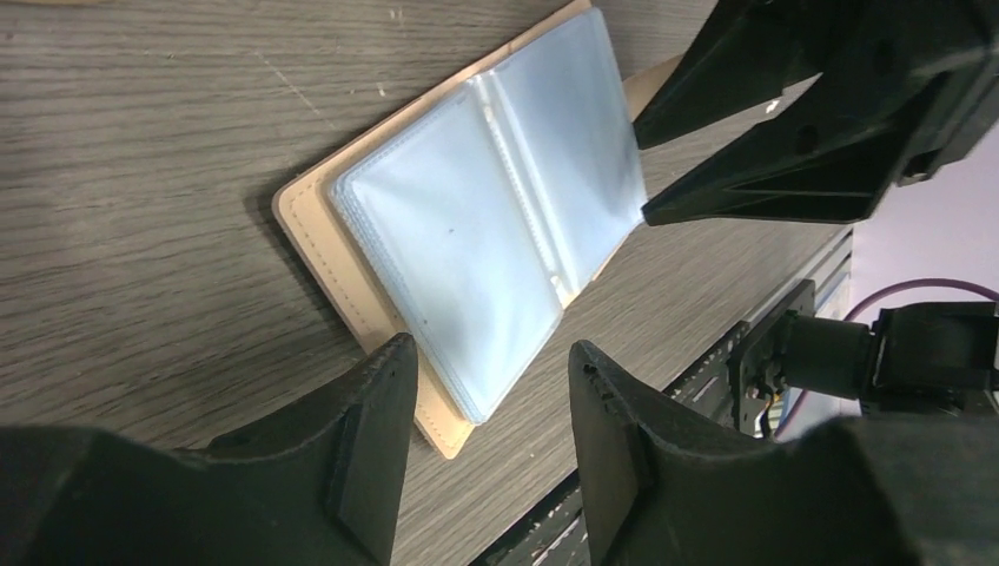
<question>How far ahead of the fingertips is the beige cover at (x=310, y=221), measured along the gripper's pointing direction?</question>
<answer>About 0.015 metres.</answer>
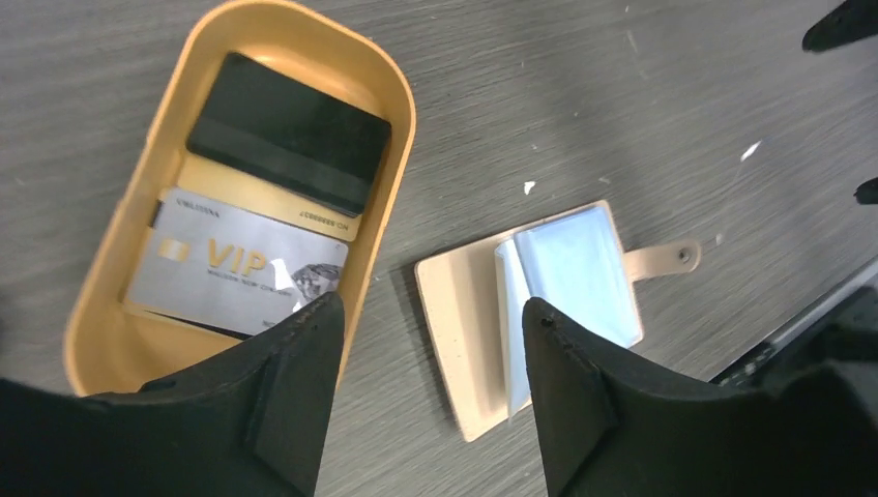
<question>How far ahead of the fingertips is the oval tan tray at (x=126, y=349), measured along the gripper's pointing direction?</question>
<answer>About 0.011 metres.</answer>
